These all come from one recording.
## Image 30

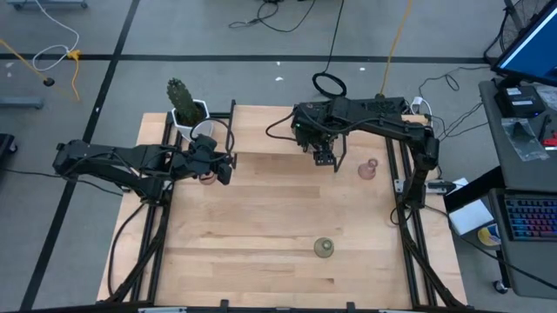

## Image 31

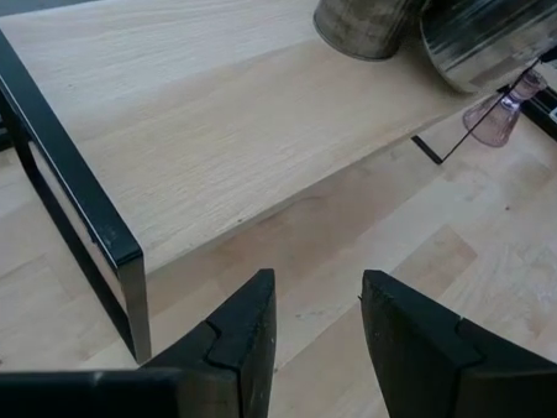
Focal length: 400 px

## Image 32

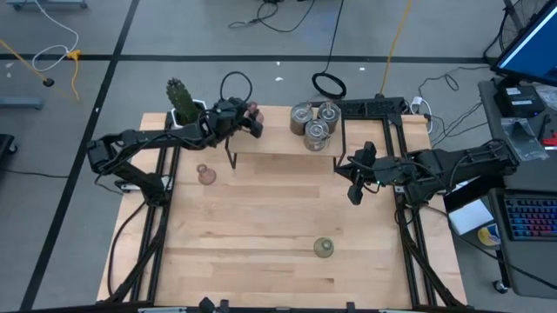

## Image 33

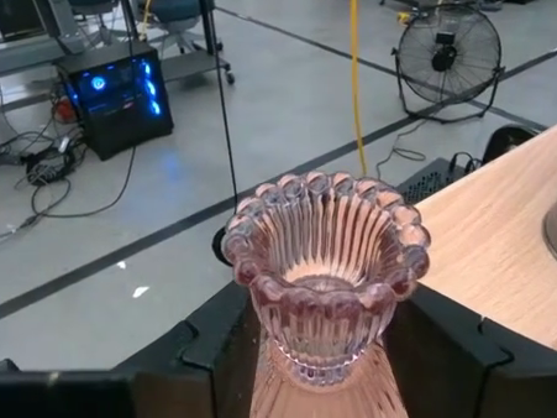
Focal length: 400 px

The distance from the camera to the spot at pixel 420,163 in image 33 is 200.3cm.
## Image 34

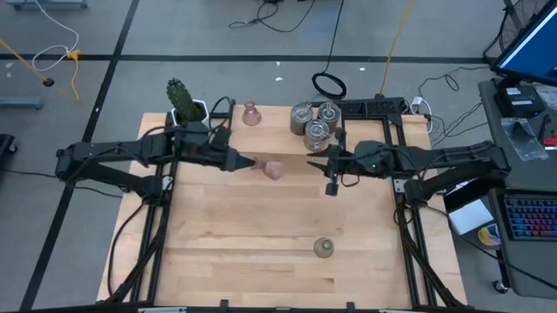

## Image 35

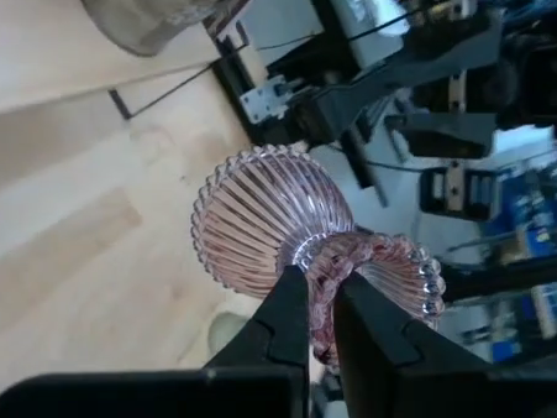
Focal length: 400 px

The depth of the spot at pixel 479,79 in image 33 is 213.1cm.
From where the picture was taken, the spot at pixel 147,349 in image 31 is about 27.3cm away.
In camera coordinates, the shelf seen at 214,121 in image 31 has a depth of 24.5cm.
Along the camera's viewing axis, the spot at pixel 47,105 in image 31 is 18.0cm out.
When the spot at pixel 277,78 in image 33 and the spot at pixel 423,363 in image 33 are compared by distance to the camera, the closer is the spot at pixel 423,363 in image 33.
